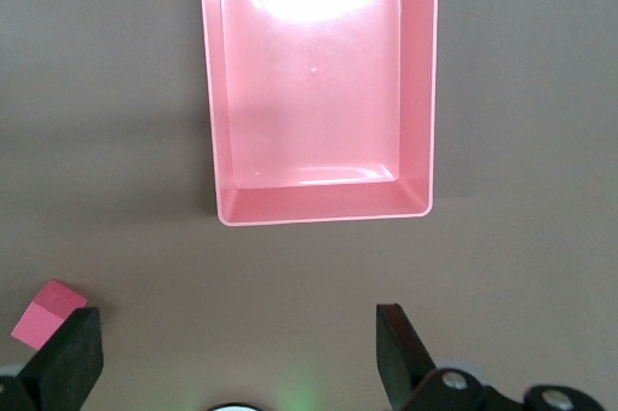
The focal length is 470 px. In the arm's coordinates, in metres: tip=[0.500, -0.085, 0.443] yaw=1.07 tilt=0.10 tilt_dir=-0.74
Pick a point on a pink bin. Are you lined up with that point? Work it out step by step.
Pink bin: pixel (316, 214)
Where the gripper would land: (266, 115)
Offset right in the image ~ 0.057 m
Offset up in the image ~ -0.102 m
Image right, in the arm's axes = (cos(yaw), sin(yaw)) = (cos(1.07), sin(1.07)) = (0.480, 0.877)
Image up, in the arm's axes = (-sin(yaw), cos(yaw)) = (-0.877, 0.480)
Move = offset right * image right + offset up * image up = 0.057 * (0.480, 0.877) + (-0.102) * (-0.877, 0.480) = (0.117, 0.001) m
Goal = tip + move = (0.500, -0.085) + (0.117, 0.001) = (0.617, -0.084) m
Distance to move = sqrt(0.117**2 + 0.001**2) = 0.117 m
Lined up (within 0.02 m)? 0.117 >= 0.02, so no
